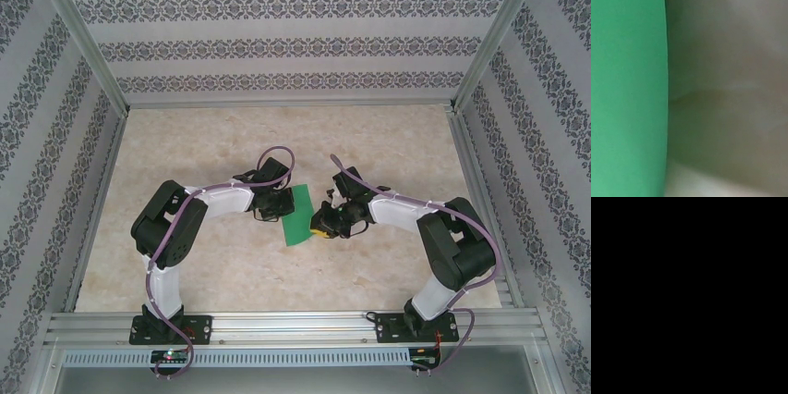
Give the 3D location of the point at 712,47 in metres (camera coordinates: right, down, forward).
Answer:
(0.006, -0.013, 0.089)

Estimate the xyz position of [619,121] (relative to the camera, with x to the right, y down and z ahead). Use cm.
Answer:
(-2.6, 0.8, 12.0)

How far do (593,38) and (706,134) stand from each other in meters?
0.049

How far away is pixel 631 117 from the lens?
4.53 inches

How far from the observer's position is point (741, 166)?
0.326 ft

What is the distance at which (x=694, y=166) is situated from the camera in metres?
0.110

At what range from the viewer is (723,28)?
0.280 feet

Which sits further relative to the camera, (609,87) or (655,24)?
(609,87)

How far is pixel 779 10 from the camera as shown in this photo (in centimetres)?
7.7

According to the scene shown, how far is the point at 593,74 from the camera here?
0.117 m

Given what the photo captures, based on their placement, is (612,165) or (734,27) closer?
(734,27)

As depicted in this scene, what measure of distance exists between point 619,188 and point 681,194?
33 mm

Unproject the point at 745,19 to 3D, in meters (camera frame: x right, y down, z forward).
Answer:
(0.013, -0.018, 0.081)

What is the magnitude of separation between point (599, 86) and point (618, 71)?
13 mm

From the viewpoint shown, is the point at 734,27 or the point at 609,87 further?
the point at 609,87

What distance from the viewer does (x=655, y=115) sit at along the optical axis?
108 millimetres

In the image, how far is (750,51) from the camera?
0.275ft

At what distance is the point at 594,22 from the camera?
0.106 m

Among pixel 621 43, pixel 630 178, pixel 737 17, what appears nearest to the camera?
pixel 737 17

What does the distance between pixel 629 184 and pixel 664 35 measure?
69 millimetres

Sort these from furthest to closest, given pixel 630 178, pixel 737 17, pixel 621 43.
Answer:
pixel 630 178
pixel 621 43
pixel 737 17

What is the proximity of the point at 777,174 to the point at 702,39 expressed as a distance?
0.139 feet
